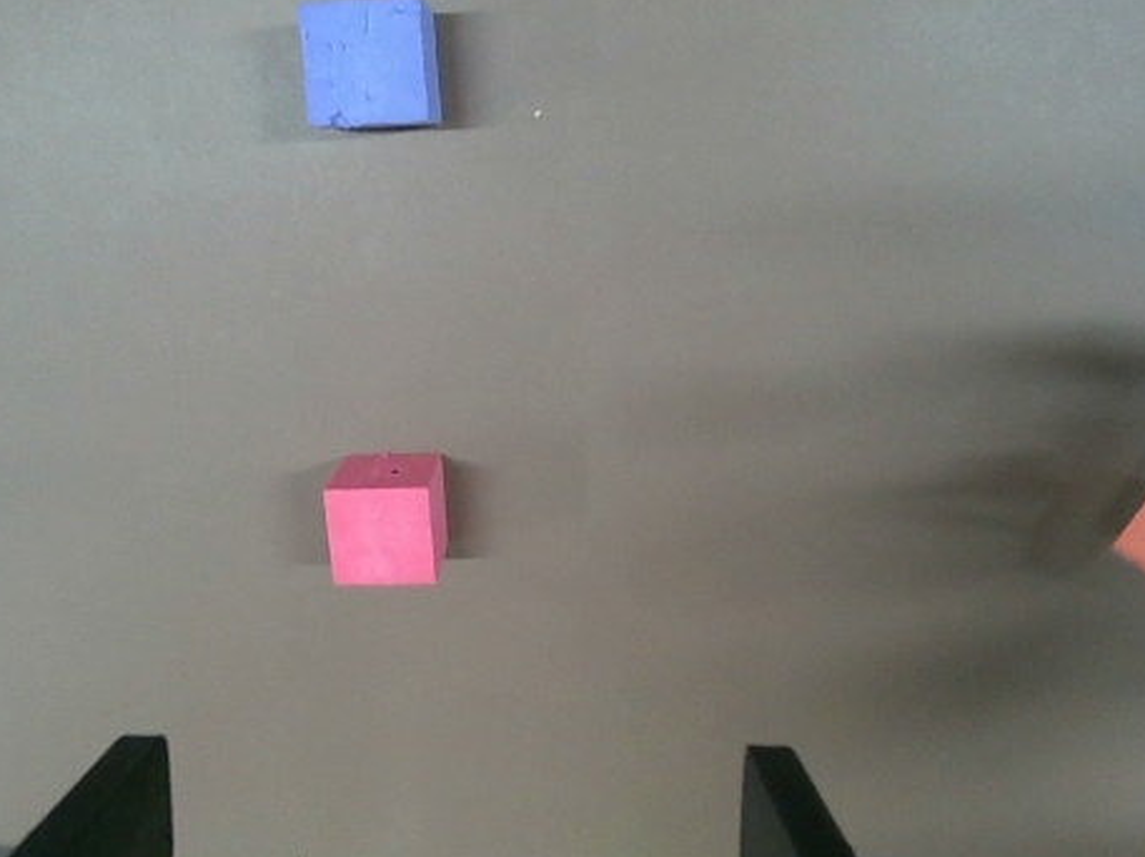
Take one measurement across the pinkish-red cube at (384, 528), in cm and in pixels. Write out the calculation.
Actual span ~ 7.6 cm
Edges: (384, 454), (384, 582)
Span in the image = 582 - 454 = 128 px
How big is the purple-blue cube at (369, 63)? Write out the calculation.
Actual span ~ 6.5 cm
Edges: (304, 68), (437, 59)
Span in the image = sqrt((437 - 304)**2 + (68 - 59)**2) = 133 px
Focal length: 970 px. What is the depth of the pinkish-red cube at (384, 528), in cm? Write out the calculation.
Depth = focal length * actual span / span in the image = 970 * 7.6 / 128 = 57.6 cm
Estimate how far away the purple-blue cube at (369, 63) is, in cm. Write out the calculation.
Depth = focal length * actual span / span in the image = 970 * 6.5 / 133 = 47.4 cm
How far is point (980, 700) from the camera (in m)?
0.625
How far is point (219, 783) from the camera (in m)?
0.667
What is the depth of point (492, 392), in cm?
58.0
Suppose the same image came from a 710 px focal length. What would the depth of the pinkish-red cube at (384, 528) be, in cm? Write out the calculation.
Depth = focal length * actual span / span in the image = 710 * 7.6 / 128 = 42.2 cm
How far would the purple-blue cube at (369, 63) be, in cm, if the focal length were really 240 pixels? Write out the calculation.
Depth = focal length * actual span / span in the image = 240 * 6.5 / 133 = 11.7 cm
